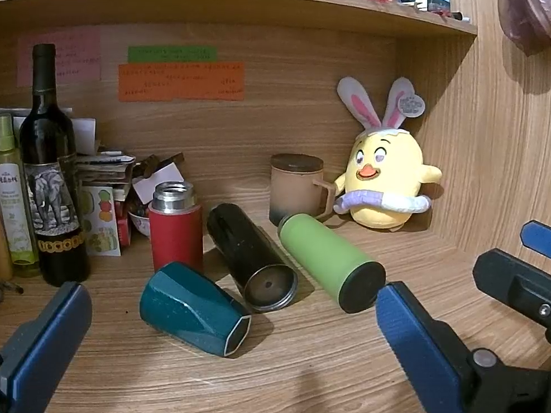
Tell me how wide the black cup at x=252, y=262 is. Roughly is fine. 0.06m
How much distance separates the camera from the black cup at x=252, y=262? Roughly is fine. 0.37m
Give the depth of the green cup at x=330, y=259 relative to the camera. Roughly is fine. 0.38m
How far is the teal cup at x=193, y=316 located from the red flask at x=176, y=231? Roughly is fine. 0.11m
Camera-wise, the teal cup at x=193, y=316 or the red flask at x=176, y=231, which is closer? the teal cup
